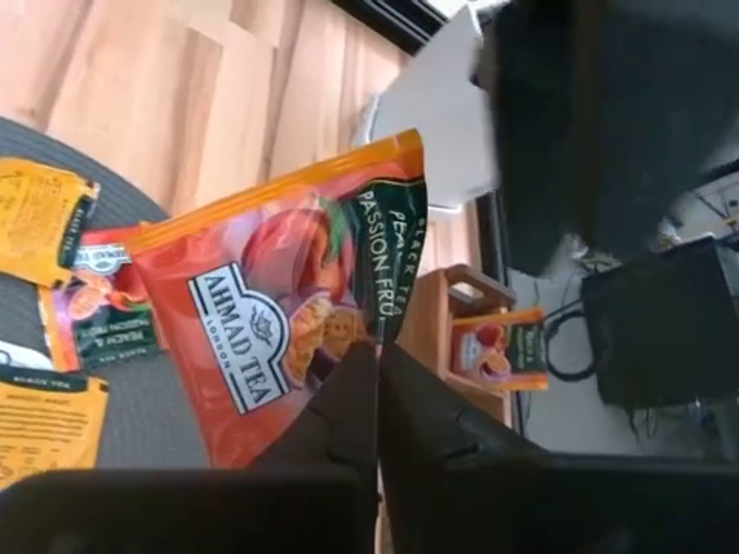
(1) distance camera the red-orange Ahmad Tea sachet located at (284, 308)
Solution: 0.11 meters
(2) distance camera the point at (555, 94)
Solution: 0.14 meters
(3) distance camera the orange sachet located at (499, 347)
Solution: 0.40 meters
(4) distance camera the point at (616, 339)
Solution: 2.17 meters
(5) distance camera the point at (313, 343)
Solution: 0.11 meters
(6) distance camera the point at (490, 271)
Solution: 0.50 meters
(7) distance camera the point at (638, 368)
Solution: 2.09 meters
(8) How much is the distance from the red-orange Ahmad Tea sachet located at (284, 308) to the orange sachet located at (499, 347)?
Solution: 0.32 meters
